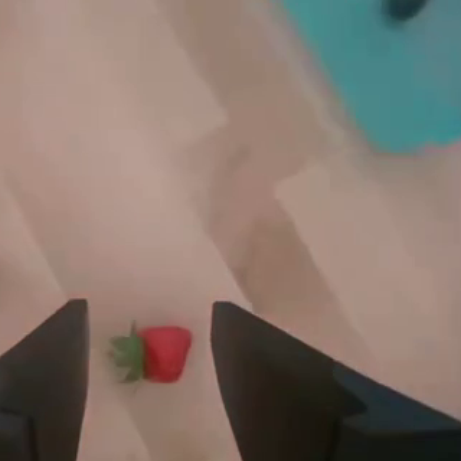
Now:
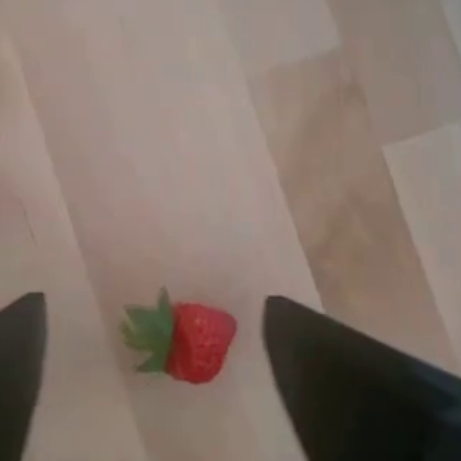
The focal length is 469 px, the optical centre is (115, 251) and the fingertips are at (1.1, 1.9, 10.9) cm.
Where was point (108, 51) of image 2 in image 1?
[63, 154]
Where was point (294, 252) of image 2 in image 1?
[224, 275]
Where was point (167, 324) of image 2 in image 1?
[140, 345]
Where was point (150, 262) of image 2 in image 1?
[122, 303]
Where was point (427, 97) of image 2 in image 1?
[298, 144]
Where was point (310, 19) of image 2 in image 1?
[202, 106]
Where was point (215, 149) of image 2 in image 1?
[153, 211]
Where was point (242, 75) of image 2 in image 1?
[161, 155]
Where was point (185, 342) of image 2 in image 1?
[154, 355]
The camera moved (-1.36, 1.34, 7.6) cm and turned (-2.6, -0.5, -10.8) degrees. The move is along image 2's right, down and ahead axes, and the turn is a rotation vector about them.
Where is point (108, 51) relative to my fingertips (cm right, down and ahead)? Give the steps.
Same point in image 1: (63, 154)
Lens distortion: small
Without the rotation = (63, 154) rotated by (2.6, 0.5, 10.8) degrees = (88, 124)
Disparity in y = 124 - 51 = 73 px
Pixels from centre = 124 - 251 = -127 px
Depth = (focal length × move down - pixels from centre × move ahead) / disparity = (469 × 1.34 - (-127) × 7.6) / 73 = (628.46 - (-965.2)) / 73 = 1593.66 / 73 = 21.8 cm
Right of the camera = (x - centre x) × depth / focal length = (108 - 115) × 21.8 / 469 = -0.3 cm
Down from the camera = (y - centre y) × depth / focal length = (51 - 251) × 21.8 / 469 = -9.3 cm
Offset = (right, down, depth) - fingertips = (-0.3, -9.3, 21.8) - (1.1, 1.9, 10.9) = (-1.4, -11.2, 10.9) cm
Between the fingers? no
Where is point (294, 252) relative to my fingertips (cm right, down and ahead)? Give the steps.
Same point in image 1: (224, 275)
Lens distortion: small
Without the rotation = (224, 275) rotated by (2.6, 0.5, 10.8) degrees = (224, 274)
Disparity in x = 224 - 294 = -70 px
Pixels from centre = 224 - 115 = 109 px
Depth = (focal length × move right - pixels from centre × move ahead) / disparity = (469 × (-1.36) - 109 × 7.6) / (-70) = (-637.84 - 828.4) / (-70) = -1466.24 / (-70) = 20.9 cm
Right of the camera = (x - centre x) × depth / focal length = (294 - 115) × 20.9 / 469 = 8.0 cm
Down from the camera = (y - centre y) × depth / focal length = (252 - 251) × 20.9 / 469 = 0.0 cm
Offset = (right, down, depth) - fingertips = (8.0, 0.0, 20.9) - (1.1, 1.9, 10.9) = (6.9, -1.9, 10.0) cm
Between the fingers? no
